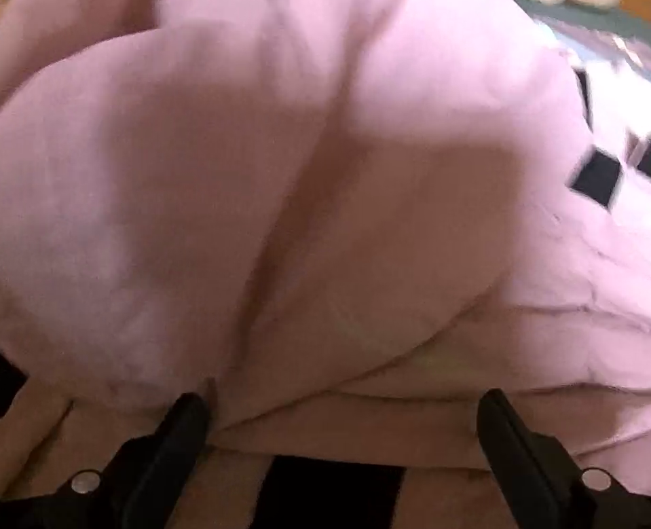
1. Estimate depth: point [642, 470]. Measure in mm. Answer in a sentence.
The camera is separated from point [642, 470] by 93 mm.
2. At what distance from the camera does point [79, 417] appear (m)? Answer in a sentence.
Point [79, 417] sits 0.119 m from the camera.
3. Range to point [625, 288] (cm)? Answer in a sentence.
Measured from the camera, point [625, 288] is 12.2 cm away.
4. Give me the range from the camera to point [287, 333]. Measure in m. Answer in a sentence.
The range from the camera to point [287, 333] is 0.119 m.
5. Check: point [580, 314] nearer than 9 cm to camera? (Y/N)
N
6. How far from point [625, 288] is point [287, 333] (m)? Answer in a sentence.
From point [287, 333] to point [625, 288] it is 0.120 m.
